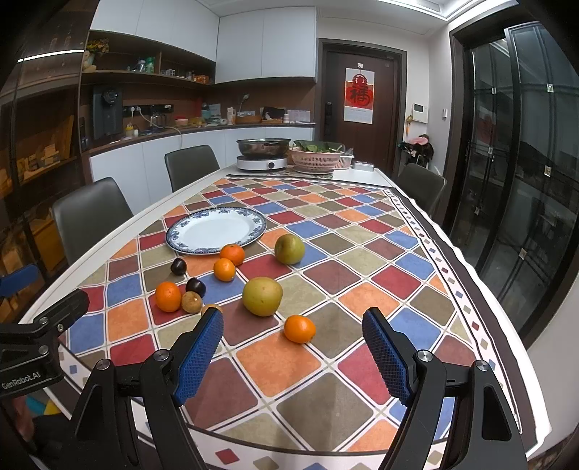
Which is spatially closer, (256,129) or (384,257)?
(384,257)

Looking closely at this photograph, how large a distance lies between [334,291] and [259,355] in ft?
0.47

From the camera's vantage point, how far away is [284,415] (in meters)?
0.16

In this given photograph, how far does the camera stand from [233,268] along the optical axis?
0.32 m

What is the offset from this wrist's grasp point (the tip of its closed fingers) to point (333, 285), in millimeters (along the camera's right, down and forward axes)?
(58, 17, 190)

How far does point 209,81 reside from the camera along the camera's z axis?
171.8 cm

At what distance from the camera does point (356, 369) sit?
202mm

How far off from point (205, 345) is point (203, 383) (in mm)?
140

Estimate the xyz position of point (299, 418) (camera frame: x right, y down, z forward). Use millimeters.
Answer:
(6, 150, 157)

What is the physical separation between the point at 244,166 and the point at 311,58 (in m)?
1.52

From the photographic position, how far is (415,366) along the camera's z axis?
6.5 cm

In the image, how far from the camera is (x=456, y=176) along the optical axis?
1.50m

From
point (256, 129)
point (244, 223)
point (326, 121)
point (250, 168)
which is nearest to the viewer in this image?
point (244, 223)

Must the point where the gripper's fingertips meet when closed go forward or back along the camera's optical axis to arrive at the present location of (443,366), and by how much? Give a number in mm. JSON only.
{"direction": "back", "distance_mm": 69}

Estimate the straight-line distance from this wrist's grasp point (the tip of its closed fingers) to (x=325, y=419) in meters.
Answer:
0.12

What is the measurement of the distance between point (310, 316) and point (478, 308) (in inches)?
11.19

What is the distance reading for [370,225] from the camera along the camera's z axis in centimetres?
50.8

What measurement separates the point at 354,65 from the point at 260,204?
2389 millimetres

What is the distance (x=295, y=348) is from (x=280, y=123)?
2131 millimetres

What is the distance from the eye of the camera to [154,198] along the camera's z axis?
46.10 inches

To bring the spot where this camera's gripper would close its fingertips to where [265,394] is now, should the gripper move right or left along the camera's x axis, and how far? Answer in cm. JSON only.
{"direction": "left", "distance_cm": 2.7}

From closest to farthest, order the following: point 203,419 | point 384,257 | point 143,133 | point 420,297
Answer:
point 203,419 < point 420,297 < point 384,257 < point 143,133

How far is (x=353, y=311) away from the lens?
0.28m

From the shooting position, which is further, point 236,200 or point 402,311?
point 236,200

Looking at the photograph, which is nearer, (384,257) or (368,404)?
(368,404)

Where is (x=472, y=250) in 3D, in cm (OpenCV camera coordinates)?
(143.1, 1.1, 136.2)

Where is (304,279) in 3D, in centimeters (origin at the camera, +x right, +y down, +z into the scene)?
(1.7, 4.5, 33.0)
